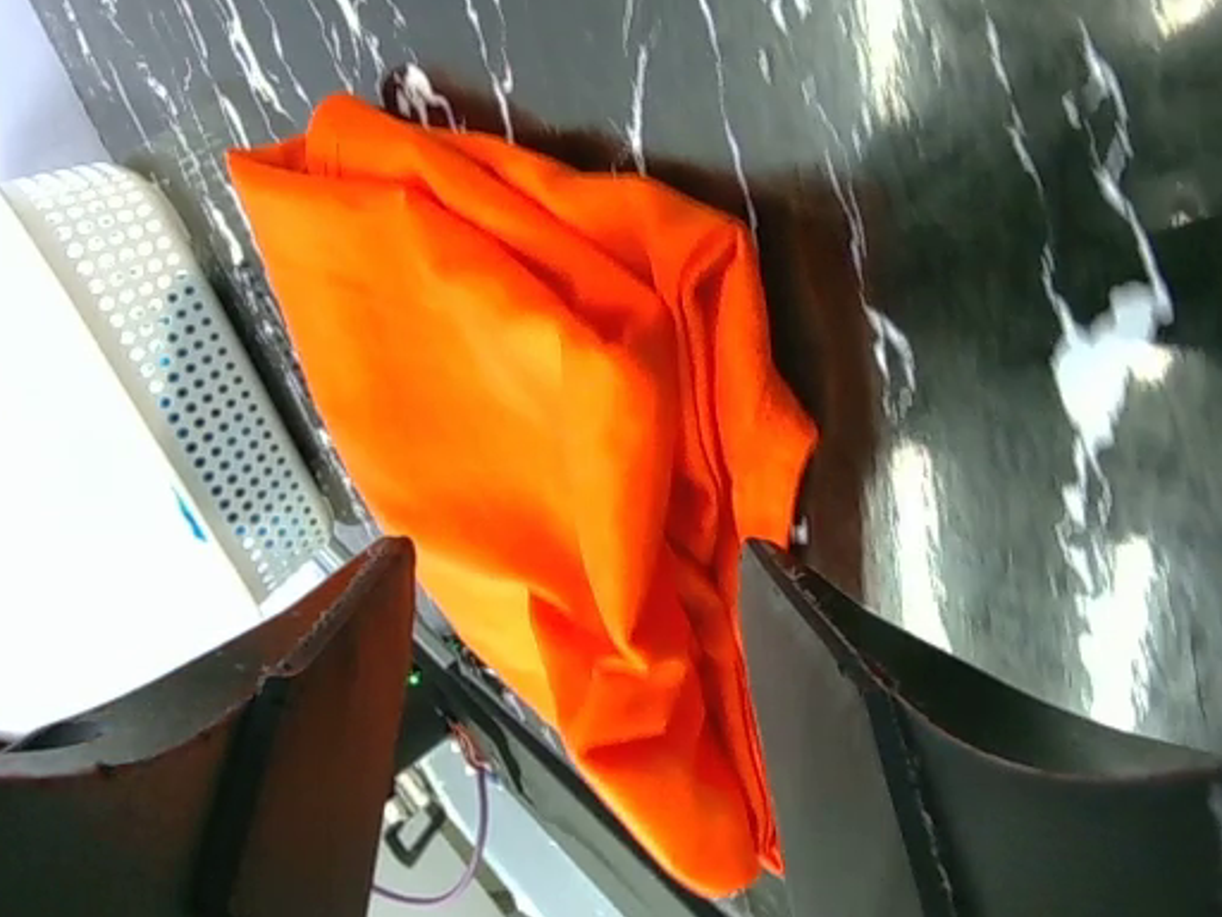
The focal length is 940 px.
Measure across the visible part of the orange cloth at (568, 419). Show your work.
Real size ~ 23.1 cm
Endpoints: (463, 134), (740, 884)
Size in the image = sqrt((740 - 463)**2 + (884 - 134)**2) = 800 px
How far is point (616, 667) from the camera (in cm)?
22.8
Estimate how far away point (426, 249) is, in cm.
23.4
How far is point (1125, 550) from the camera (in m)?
0.150
